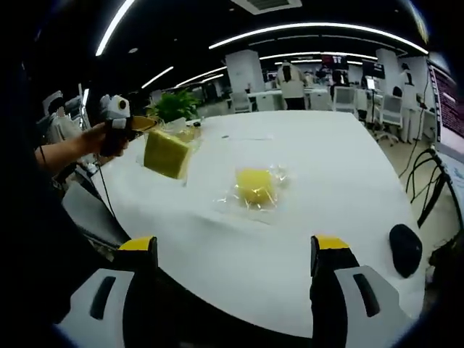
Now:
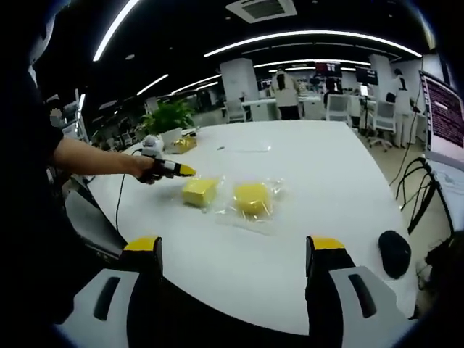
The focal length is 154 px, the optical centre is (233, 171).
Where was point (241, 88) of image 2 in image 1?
[246, 79]
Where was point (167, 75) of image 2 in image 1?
[172, 67]
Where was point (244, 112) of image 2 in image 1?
[250, 103]
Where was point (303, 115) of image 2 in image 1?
[309, 107]
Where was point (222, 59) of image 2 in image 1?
[227, 50]
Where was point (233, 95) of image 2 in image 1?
[239, 86]
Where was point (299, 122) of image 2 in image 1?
[305, 112]
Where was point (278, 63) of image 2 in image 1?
[283, 55]
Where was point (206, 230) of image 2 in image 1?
[206, 219]
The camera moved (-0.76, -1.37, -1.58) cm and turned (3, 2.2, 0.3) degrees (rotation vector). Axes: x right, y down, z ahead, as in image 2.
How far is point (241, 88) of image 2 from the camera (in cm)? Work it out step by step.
Same point in image 1: (246, 79)
Lens distortion: too large to triangulate
Depth ~ 498.0 cm
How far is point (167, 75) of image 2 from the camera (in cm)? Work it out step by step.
Same point in image 1: (172, 67)
Lens distortion: too large to triangulate
Depth ~ 410.6 cm
